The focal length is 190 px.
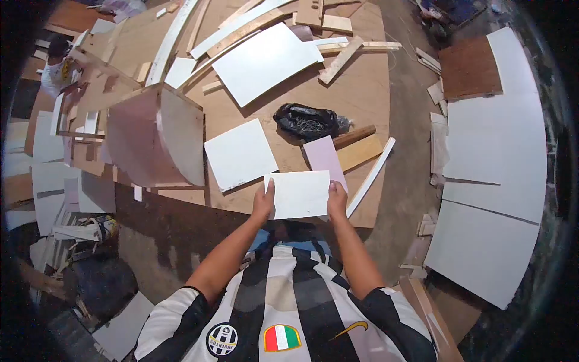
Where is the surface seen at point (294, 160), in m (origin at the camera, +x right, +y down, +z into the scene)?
(0.024, -0.053, 0.692)

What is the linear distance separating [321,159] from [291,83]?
33.4cm

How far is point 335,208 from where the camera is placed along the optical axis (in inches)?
20.81

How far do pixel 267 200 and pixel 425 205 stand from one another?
168.9 centimetres

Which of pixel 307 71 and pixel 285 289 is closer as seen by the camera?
pixel 285 289

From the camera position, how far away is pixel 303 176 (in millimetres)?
587

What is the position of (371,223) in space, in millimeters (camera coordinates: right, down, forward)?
(362, 210, 720)

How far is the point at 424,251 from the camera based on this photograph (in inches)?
56.20

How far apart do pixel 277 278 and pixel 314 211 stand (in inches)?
11.70

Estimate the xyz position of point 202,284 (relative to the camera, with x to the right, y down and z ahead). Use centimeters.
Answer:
(-19.2, 25.1, 33.5)

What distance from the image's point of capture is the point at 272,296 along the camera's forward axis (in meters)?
0.275

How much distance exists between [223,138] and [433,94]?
6.815ft

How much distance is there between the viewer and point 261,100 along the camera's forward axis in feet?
2.254

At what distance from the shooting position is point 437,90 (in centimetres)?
139.0

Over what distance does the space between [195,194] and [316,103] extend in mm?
610

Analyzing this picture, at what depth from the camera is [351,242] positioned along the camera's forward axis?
1.517ft

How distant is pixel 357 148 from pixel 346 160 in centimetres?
6.7

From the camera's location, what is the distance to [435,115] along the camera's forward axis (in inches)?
54.33

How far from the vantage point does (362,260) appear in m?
0.429
